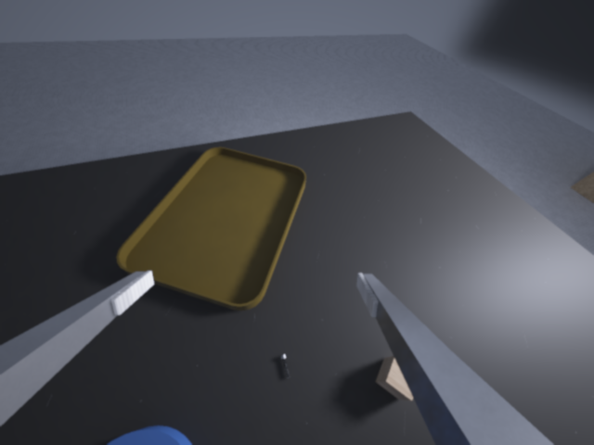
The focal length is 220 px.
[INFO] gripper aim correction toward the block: Right by 12.9 cm, then down by 17.4 cm
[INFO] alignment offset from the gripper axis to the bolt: Right by 0.9 cm, then down by 17.6 cm
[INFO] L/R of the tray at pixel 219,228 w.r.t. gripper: Left
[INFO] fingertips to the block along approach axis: 8.1 cm
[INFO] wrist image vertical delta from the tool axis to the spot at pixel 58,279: Down by 9.8 cm
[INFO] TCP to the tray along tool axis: 24.9 cm
